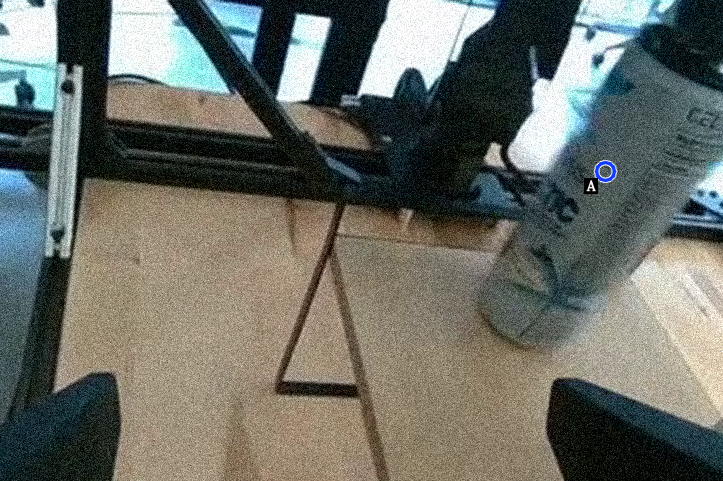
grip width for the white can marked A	0.060 metres.
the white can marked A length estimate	0.160 metres.
